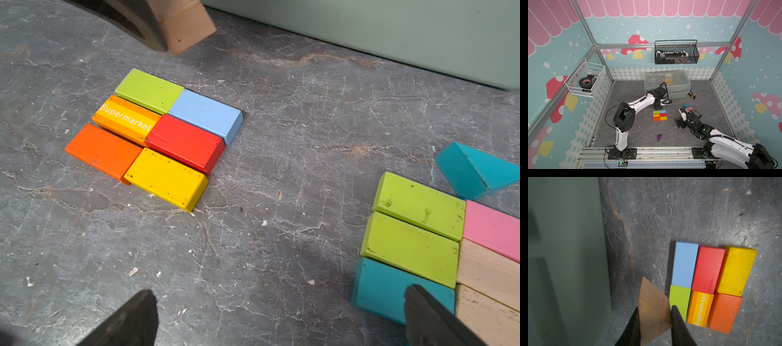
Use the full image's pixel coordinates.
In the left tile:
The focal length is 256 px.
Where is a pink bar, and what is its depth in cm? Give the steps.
Position in the image: (508, 236)
Endpoints: (502, 255), (518, 218)
Span in pixels = √((518 - 502)² + (255 - 218)²) = 40 px
Actual span ≈ 2.9 cm
Depth = focal length × actual span / span in pixels = 256 × 2.9 / 40 = 18.6 cm
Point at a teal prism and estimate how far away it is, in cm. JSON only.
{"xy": [382, 288], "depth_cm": 16.8}
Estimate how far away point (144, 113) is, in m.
0.230
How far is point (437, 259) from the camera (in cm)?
17.5
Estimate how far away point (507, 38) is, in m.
0.204
